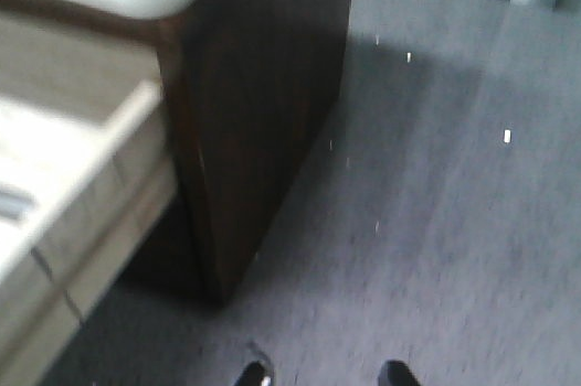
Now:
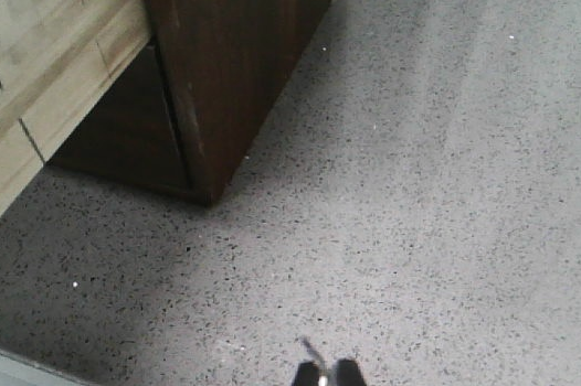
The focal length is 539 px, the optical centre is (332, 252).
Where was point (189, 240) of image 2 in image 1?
[201, 341]
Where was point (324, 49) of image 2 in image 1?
[331, 142]
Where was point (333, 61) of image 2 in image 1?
[338, 157]
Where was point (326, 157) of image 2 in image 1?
[330, 256]
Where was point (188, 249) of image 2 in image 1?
[200, 351]
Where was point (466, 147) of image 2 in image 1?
[461, 249]
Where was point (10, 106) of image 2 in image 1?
[58, 287]
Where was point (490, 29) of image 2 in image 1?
[487, 124]
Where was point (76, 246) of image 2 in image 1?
[96, 347]
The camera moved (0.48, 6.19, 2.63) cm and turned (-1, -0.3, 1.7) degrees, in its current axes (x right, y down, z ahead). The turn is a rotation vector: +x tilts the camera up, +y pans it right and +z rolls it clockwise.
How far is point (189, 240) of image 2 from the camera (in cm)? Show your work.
Same point in image 1: (201, 341)
Lens distortion: small
Corrected for the turn = (201, 341) rotated by (1, 0.3, -1.7) degrees = (207, 335)
Parallax in y = 335 − 240 = 95 px
Pixels from centre = 335 − 252 = 83 px
Depth = (focal length × move down − pixels from centre × move ahead) ÷ parallax = (539 × 6.19 − 83 × 2.63) ÷ 95 = (3336.41 − 218.29) ÷ 95 = 3118.12 ÷ 95 = 32.8 cm
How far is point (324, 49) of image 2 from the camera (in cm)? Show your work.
Same point in image 1: (331, 142)
Lens distortion: small
Corrected for the turn = (331, 142) rotated by (1, 0.3, -1.7) degrees = (330, 132)
Parallax in y = 132 − 49 = 83 px
Pixels from centre = 132 − 252 = -120 px
Depth = (focal length × move down − pixels from centre × move ahead) ÷ parallax = (539 × 6.19 − (-120) × 2.63) ÷ 83 = (3336.41 − (-315.6)) ÷ 83 = 3652.01 ÷ 83 = 44.0 cm
